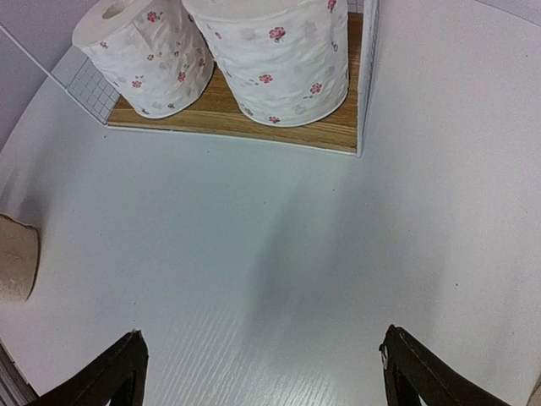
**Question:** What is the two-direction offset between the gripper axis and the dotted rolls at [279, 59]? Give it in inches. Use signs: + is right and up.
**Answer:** (0.4, 3.7)

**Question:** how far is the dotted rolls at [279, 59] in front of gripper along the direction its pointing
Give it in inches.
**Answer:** 5.0

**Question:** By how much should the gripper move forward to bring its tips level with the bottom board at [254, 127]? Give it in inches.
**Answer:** 7.7

